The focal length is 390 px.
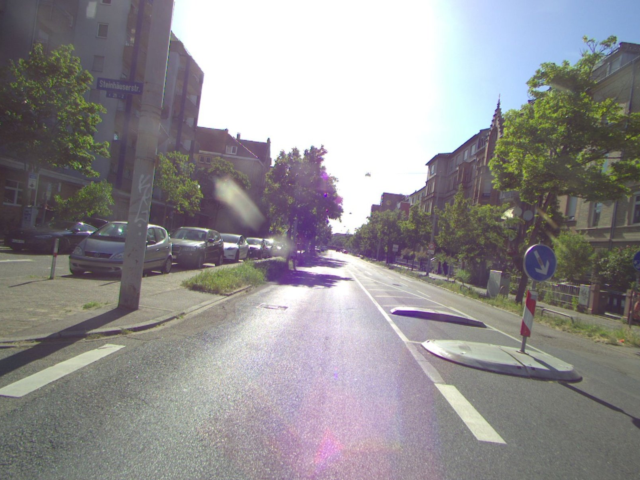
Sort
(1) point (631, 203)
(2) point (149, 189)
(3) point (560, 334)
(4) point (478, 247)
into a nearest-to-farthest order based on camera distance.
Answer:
1. (2) point (149, 189)
2. (3) point (560, 334)
3. (1) point (631, 203)
4. (4) point (478, 247)

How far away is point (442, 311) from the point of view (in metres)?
12.5

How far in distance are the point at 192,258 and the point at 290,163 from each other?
44.3 ft

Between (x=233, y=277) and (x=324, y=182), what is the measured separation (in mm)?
15433

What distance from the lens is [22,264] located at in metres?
12.2

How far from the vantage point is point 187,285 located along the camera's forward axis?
10.6 metres

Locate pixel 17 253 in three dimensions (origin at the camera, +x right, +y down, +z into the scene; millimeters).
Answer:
(-11330, 486, 14962)

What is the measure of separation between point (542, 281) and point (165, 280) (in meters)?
9.30

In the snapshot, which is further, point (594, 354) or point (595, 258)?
point (595, 258)

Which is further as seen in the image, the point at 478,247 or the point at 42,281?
the point at 478,247

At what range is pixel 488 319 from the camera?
12179 mm

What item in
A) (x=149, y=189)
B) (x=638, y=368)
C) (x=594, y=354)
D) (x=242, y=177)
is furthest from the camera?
(x=242, y=177)

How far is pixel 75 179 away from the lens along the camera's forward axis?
28.8m

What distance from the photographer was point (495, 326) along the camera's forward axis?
1060cm

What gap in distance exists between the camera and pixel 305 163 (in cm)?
2807

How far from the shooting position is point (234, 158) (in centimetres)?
6273

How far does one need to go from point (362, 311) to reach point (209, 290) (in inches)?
157

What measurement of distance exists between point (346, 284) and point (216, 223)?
37.9 metres

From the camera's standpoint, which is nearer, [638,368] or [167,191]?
[638,368]

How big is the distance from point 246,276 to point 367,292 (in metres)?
4.62

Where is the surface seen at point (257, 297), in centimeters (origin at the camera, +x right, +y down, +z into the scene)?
(-166, 147, 1042)

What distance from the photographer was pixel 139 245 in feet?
21.9

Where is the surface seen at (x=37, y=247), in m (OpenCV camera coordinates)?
(-10.94, 0.27, 15.48)
